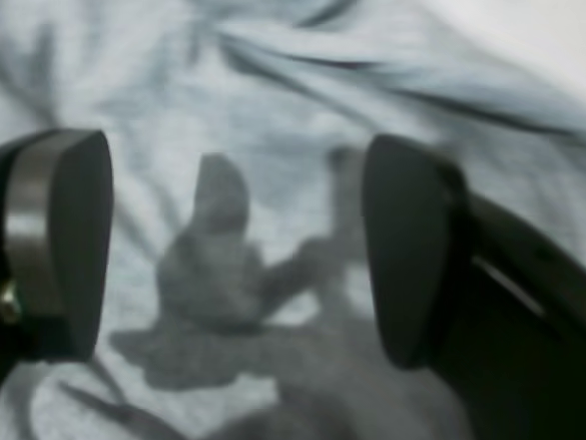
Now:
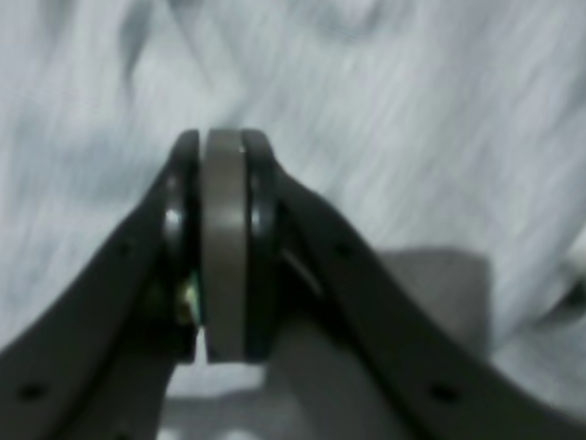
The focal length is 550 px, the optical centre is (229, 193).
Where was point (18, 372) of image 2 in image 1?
on the gripper
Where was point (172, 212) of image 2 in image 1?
on the gripper
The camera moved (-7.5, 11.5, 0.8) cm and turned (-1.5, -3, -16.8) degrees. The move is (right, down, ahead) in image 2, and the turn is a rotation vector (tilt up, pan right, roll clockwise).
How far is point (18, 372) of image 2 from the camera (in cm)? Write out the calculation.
In image 1: it moves with the camera, so can't triangulate
Estimated depth ≈ 6.1 cm
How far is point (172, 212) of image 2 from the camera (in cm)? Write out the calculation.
In image 1: it moves with the camera, so can't triangulate
Estimated depth ≈ 9.1 cm
